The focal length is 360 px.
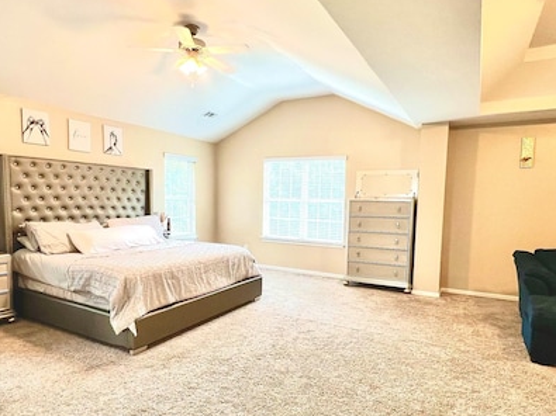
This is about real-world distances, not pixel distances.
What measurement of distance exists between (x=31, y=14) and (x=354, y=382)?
3923mm

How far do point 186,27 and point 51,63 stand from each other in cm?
154

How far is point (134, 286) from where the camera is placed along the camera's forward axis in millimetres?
2912

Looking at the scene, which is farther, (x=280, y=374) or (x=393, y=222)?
(x=393, y=222)

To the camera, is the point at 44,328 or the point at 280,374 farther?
the point at 44,328

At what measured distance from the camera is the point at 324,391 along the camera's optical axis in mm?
2379

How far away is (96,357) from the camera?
110 inches

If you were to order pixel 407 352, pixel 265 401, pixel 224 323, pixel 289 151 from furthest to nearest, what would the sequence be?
pixel 289 151, pixel 224 323, pixel 407 352, pixel 265 401

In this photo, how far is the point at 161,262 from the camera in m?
3.38

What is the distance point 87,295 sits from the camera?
3083 mm

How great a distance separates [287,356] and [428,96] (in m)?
2.78

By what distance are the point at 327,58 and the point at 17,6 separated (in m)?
2.56

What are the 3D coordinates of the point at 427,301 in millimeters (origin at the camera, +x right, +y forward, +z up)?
(1904, 4636, -1220)

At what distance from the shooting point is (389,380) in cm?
255

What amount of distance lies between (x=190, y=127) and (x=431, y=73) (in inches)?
156

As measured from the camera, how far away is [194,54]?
3.40 metres

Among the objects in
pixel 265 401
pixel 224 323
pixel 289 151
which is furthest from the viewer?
pixel 289 151

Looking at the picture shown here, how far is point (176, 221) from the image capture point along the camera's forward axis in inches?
241

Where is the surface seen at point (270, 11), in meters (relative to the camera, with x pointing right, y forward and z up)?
(-0.05, 2.36, 1.23)

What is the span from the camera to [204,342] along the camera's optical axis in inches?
124

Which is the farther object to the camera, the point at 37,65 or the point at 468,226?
the point at 468,226

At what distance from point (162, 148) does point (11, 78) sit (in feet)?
7.44

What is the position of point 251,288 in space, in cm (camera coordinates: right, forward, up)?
(-33, 433, -100)
